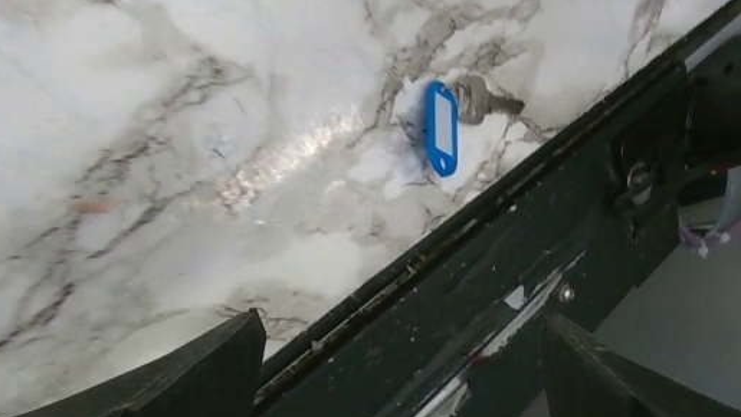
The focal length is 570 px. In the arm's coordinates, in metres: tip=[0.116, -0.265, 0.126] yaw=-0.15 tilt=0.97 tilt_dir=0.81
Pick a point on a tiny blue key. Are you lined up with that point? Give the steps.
Tiny blue key: at (441, 99)
Going straight down, the gripper lands at: (239, 275)
Gap right in the image ~ 0.100 m
Gap up in the image ~ 0.079 m
Image right, in the arm's axes = (cos(yaw), sin(yaw)) = (cos(-0.15), sin(-0.15)) = (0.989, -0.149)
Image up, in the arm's axes = (-sin(yaw), cos(yaw)) = (0.149, 0.989)
Move = gap right * image right + gap up * image up = 0.100 * (0.989, -0.149) + 0.079 * (0.149, 0.989) = (0.111, 0.063) m
Target = tip + move = (0.116, -0.265) + (0.111, 0.063) = (0.227, -0.202) m
Distance to move = sqrt(0.111**2 + 0.063**2) = 0.128 m
Lined up (within 0.02 m)? 0.128 >= 0.02, so no
